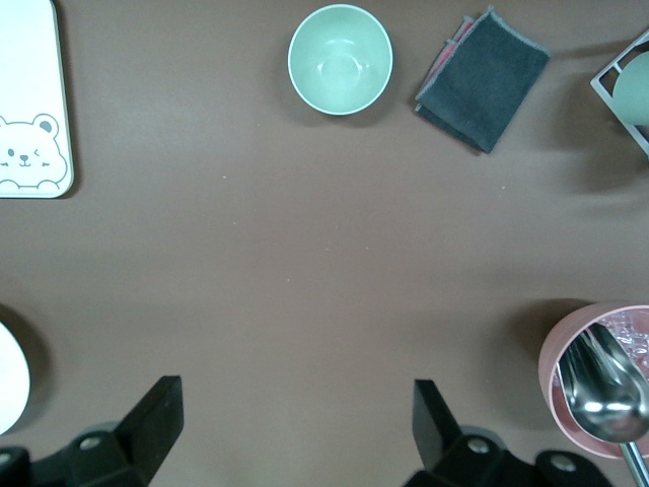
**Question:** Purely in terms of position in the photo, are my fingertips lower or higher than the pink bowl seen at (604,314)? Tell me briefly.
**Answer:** In the photo, the fingertips appear lower than the pink bowl seen at (604,314).

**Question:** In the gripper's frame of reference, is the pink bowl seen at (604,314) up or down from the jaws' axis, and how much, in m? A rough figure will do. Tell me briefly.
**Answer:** You'd move 0.05 meters down.

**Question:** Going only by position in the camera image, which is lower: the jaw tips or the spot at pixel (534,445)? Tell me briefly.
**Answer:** The spot at pixel (534,445) is lower in the camera image.

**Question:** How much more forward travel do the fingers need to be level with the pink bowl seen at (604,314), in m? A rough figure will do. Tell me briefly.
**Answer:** The pink bowl: 0.27 meters.

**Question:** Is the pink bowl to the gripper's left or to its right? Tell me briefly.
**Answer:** Looks like right.

